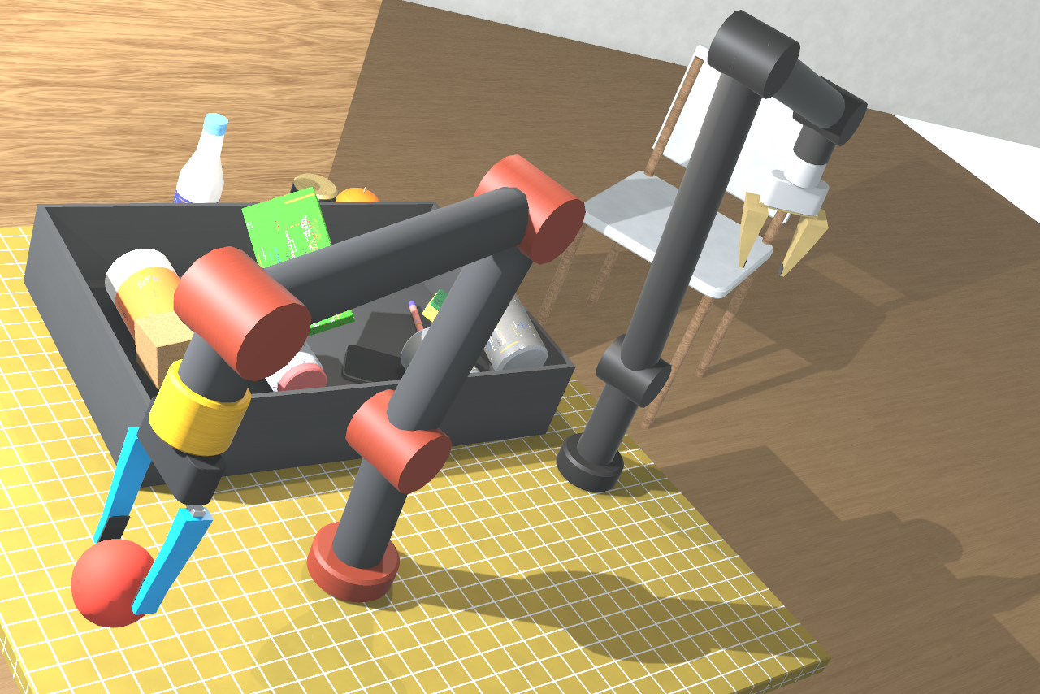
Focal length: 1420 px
Which one is less deep in the scene, the point at (639, 158) or the point at (229, 244)?
=> the point at (229, 244)
i need the depth for the point at (77, 601)
Round it.
=> about 1.3 metres
Is the pen seen at (415, 315) less than 1 metre out from the lens? Write 1 for yes and 0 for no.
=> 0
How far does the camera sit from the point at (198, 311)? Round it.
=> about 1.1 metres
Quick sanity check: the point at (214, 245) more than 4 metres out from the camera? Write 1 for yes and 0 for no.
=> 0
Find the depth of the point at (406, 310). Round it.
=> about 2.1 metres
